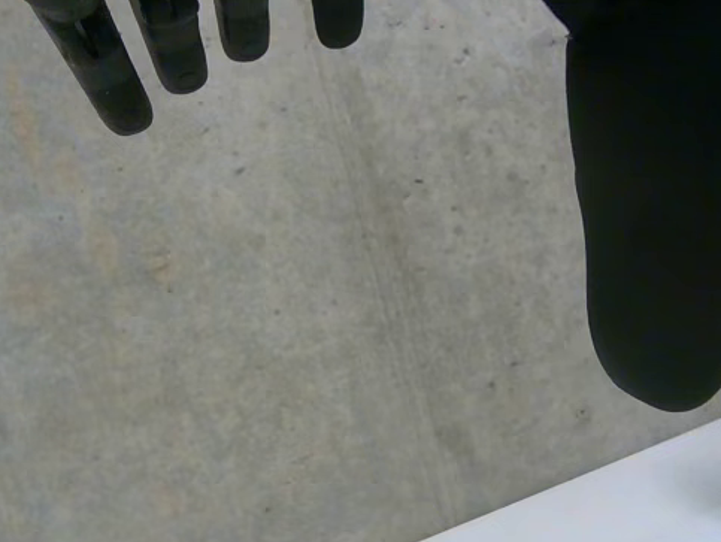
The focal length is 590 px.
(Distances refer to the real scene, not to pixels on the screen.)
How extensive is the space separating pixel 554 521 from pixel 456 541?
117 mm

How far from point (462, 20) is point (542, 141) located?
0.189 meters

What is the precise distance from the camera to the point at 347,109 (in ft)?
2.350

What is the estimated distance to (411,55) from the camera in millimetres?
738

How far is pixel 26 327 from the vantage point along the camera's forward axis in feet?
2.059

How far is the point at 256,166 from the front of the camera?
68.9 centimetres

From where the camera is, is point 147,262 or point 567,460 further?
point 567,460

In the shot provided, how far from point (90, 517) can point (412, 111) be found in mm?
599

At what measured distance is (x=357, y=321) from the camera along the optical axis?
708 mm

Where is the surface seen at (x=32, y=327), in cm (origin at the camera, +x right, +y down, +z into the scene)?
(-35.4, 6.1, 62.9)

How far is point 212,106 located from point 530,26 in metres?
0.431

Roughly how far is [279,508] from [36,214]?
0.427 metres

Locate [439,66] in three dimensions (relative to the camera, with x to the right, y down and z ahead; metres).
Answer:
(0.101, -0.261, 0.745)

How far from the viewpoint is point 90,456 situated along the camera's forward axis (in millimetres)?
636

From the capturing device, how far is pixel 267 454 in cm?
67.7

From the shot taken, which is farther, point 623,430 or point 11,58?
point 623,430

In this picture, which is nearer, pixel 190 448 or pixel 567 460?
pixel 190 448

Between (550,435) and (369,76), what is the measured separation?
0.512 meters

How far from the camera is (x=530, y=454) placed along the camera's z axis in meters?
0.750

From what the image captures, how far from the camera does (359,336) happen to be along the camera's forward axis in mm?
707

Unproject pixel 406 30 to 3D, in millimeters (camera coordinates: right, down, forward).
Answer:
(58, -303, 737)
